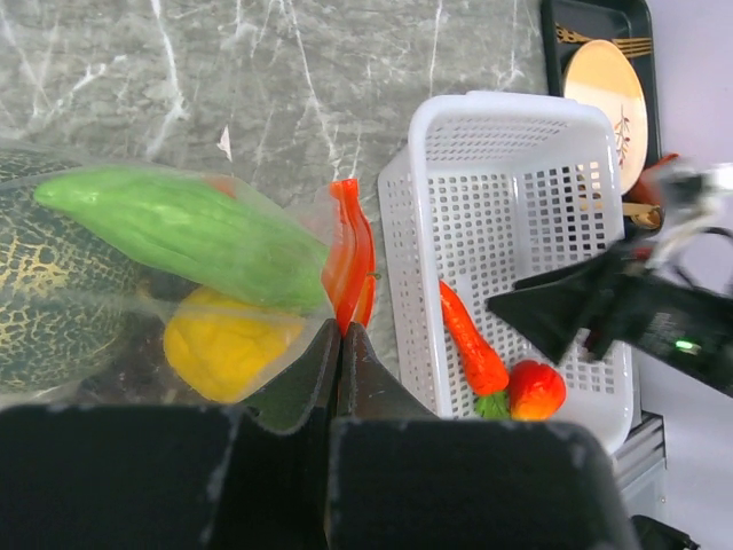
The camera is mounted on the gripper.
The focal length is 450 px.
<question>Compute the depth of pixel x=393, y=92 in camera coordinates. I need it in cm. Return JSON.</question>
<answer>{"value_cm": 42.7}</answer>
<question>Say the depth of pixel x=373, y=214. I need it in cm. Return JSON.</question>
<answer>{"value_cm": 41.8}</answer>
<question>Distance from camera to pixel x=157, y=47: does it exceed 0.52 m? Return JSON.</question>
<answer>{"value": false}</answer>
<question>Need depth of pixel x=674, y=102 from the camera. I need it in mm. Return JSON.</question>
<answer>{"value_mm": 648}</answer>
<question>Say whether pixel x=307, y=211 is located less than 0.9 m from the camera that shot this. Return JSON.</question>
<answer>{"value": true}</answer>
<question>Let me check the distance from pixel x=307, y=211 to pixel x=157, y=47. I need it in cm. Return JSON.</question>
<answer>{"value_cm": 16.0}</answer>
